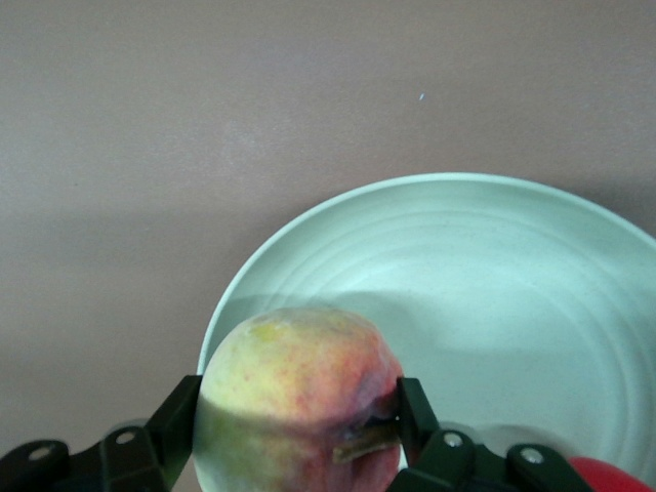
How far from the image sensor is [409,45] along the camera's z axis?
173mm

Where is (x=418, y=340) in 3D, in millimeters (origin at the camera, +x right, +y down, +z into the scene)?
(42, 45, 190)

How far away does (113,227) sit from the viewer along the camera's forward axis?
219mm

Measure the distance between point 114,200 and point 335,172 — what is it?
0.12m

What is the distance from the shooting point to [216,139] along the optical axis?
0.652 feet

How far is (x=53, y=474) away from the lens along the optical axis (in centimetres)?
9.9

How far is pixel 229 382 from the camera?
129mm

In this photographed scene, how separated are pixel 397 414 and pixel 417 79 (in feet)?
0.46

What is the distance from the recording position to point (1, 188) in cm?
23.0

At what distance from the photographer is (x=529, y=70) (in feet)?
0.54

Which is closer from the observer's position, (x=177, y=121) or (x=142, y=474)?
(x=142, y=474)

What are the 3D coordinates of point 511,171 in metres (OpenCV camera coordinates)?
(0.080, -0.033, 0.174)

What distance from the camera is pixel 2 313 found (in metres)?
0.25

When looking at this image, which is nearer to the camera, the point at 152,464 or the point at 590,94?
the point at 152,464

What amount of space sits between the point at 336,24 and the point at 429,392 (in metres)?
0.18

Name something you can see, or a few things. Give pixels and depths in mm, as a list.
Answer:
- plate (492, 277): 178 mm
- peach (297, 396): 120 mm

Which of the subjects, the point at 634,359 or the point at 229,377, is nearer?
the point at 229,377

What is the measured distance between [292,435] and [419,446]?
38 mm
